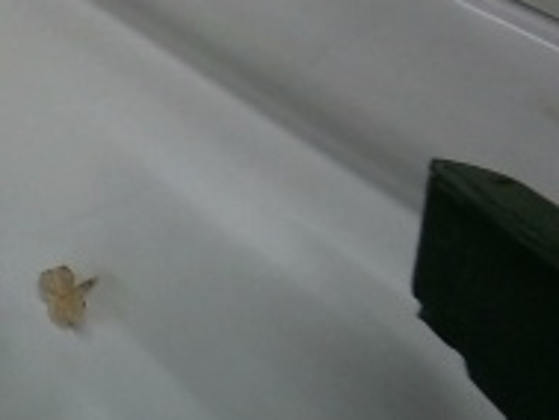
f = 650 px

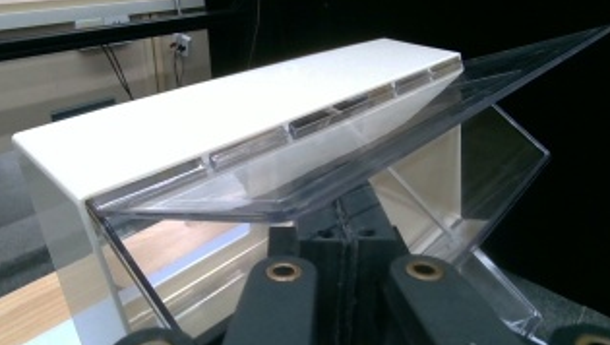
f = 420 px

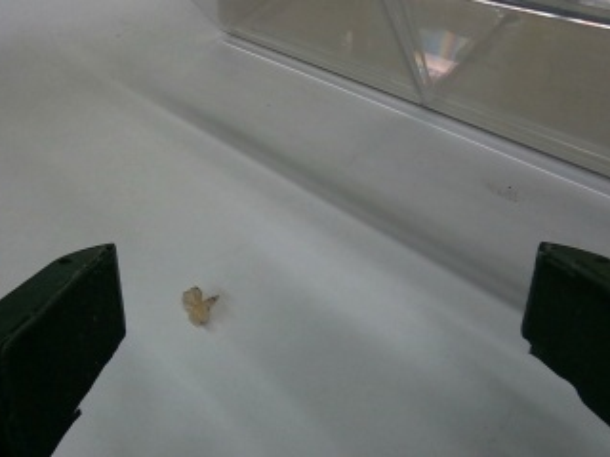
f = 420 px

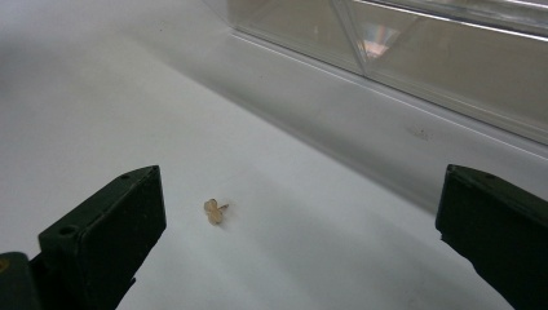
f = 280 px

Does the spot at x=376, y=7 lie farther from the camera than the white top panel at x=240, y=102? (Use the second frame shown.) yes
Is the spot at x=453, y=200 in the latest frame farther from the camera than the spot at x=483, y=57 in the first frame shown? no
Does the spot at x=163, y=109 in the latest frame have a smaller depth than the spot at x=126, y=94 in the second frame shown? yes
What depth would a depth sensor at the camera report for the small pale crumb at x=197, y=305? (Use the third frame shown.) approx. 13.6 centimetres
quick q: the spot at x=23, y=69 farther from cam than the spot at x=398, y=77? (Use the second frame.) yes
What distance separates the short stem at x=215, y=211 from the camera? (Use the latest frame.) approx. 14.3 centimetres
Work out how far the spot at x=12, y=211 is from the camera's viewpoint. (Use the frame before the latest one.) approx. 17.8 centimetres
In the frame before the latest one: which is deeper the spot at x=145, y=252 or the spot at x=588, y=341 the spot at x=145, y=252
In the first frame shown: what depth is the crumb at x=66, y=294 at approx. 12.4 centimetres
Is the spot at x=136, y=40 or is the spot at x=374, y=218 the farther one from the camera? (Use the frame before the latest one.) the spot at x=136, y=40
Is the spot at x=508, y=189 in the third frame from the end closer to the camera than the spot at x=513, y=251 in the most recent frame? no
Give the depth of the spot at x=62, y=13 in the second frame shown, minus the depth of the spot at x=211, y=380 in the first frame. 107.4 centimetres
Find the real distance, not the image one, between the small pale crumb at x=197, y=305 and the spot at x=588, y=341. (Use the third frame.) approx. 10.5 centimetres
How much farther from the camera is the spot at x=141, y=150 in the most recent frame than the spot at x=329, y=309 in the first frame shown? 4.6 centimetres
